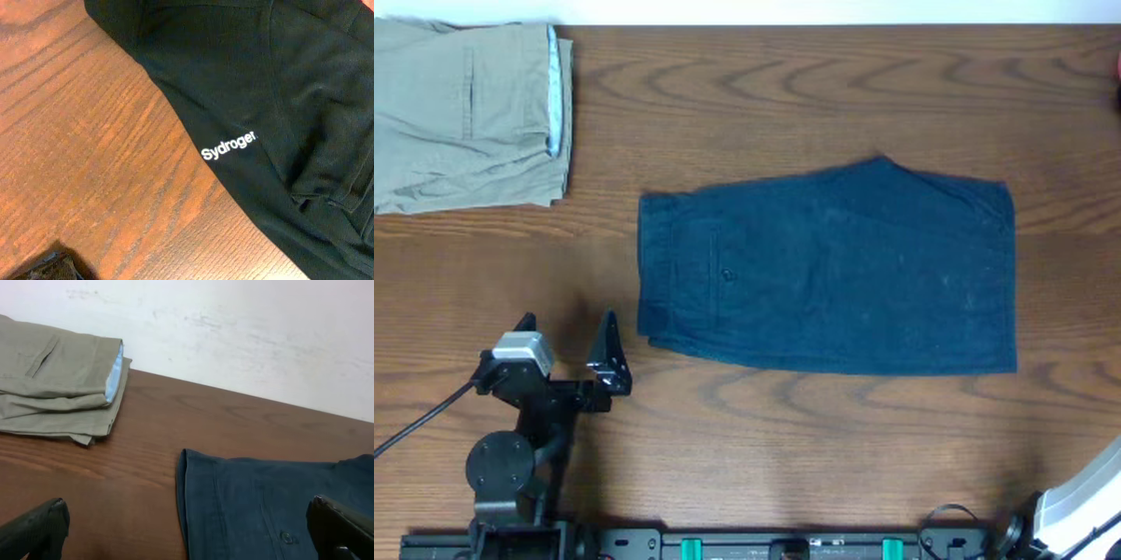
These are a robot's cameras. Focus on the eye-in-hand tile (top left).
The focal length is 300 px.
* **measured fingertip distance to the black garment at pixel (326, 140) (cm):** 23
